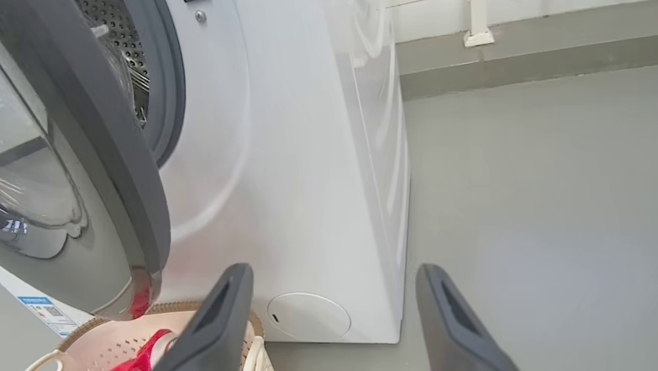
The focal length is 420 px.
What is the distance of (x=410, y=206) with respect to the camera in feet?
2.33

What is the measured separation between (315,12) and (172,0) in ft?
0.37

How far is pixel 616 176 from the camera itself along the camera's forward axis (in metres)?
0.66

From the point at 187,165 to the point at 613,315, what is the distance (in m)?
0.50

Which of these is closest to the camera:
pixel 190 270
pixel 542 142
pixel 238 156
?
pixel 238 156

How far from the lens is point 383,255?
41.1 cm

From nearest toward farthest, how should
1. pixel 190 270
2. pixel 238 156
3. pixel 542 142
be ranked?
1. pixel 238 156
2. pixel 190 270
3. pixel 542 142

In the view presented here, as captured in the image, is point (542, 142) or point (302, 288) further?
point (542, 142)

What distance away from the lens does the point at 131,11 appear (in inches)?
12.28

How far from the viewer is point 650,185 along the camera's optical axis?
62.7 centimetres

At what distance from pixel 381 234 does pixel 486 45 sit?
0.79 meters

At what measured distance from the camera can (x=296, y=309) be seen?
0.47 metres

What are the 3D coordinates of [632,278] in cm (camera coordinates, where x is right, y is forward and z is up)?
(37.8, 50.4, -11.5)

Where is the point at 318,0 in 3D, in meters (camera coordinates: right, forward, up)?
(-0.007, 0.273, 0.120)

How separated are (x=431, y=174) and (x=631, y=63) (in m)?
0.56

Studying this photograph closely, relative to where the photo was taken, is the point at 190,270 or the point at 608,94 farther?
the point at 608,94

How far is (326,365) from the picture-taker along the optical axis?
1.648ft

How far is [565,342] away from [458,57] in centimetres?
71.1

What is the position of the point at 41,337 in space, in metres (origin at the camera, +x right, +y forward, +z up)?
(-0.500, 0.677, -0.265)

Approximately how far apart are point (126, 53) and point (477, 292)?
49.0cm

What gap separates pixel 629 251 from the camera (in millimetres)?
536

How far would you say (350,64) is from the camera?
333mm

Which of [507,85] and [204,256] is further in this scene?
[507,85]
